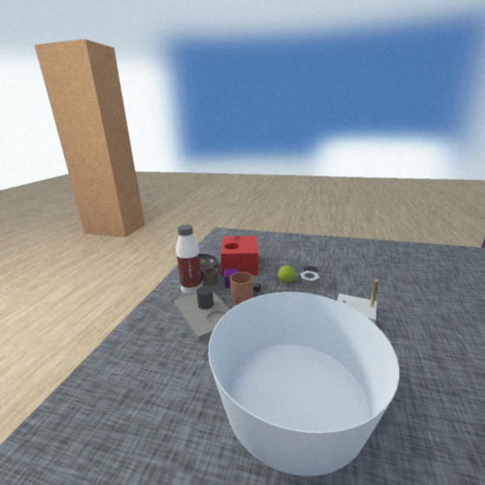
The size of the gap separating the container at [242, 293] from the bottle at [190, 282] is 0.08 meters.
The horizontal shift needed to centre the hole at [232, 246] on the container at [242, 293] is 0.14 meters.
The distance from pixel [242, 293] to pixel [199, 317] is 0.10 meters.
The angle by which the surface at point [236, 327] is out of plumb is 10°.
